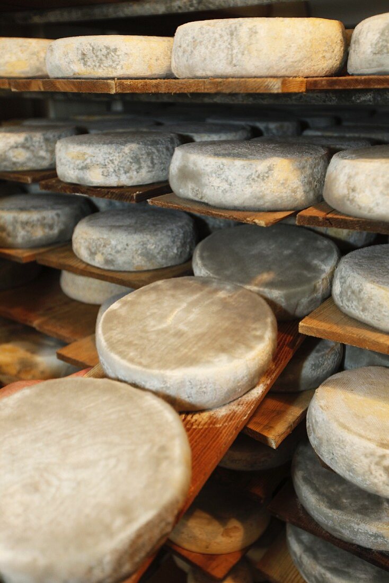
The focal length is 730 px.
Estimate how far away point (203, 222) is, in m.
1.333
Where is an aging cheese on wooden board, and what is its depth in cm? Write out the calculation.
Position in the image: (189, 342)
Endpoints: (96, 338), (274, 343)
Span in pixels = √((274 − 96)² + (343 − 338)²) = 178 px
Physical span ≈ 21.3 cm
Distance from the camera = focal length × physical span / span in pixels = 730 × 21.3 / 178 = 87.4 cm
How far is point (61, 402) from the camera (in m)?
0.799
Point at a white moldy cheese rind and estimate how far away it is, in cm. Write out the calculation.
Position in the image: (259, 48)
Endpoints: (173, 51), (345, 45)
Span in pixels = √((345 − 173)² + (51 − 45)²) = 172 px
Physical span ≈ 21.9 cm
Distance from the camera = focal length × physical span / span in pixels = 730 × 21.9 / 172 = 92.9 cm
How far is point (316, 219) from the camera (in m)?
0.896
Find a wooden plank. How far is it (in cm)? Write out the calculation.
Position in the image: (107, 274)
Endpoints: (36, 259), (189, 274)
Span in pixels = √((189 − 36)² + (274 − 259)²) = 154 px
Physical span ≈ 25.0 cm
Distance from the camera = focal length × physical span / span in pixels = 730 × 25.0 / 154 = 118.5 cm
